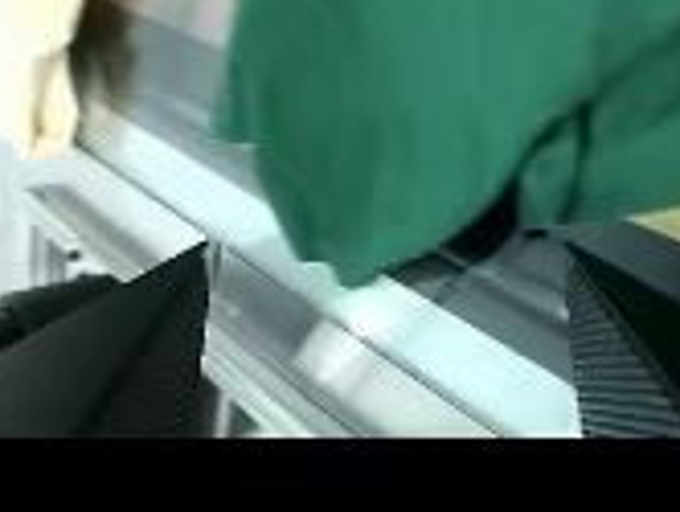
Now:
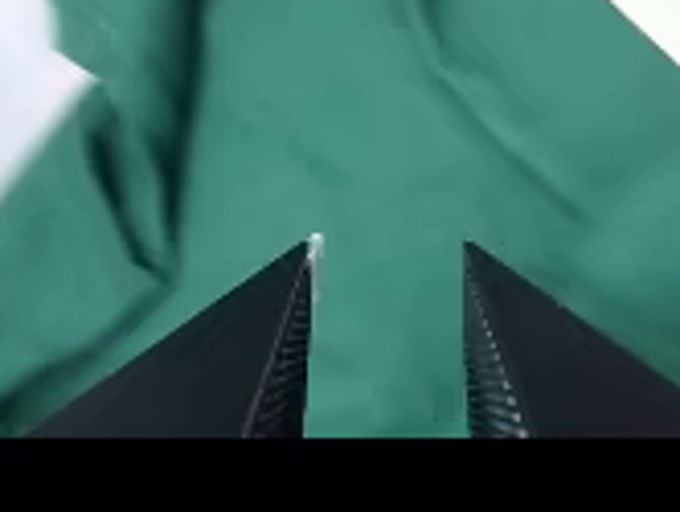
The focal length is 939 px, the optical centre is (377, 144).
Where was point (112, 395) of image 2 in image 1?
on the gripper
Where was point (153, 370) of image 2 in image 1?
on the gripper
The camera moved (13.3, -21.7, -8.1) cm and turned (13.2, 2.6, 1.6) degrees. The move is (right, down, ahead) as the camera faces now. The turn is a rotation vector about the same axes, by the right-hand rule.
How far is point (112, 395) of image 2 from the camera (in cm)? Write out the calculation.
Same point in image 1: it moves with the camera, so can't triangulate
Depth by eye: about 14.6 cm
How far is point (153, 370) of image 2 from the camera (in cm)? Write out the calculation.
Same point in image 1: it moves with the camera, so can't triangulate
Depth by eye: about 15.4 cm
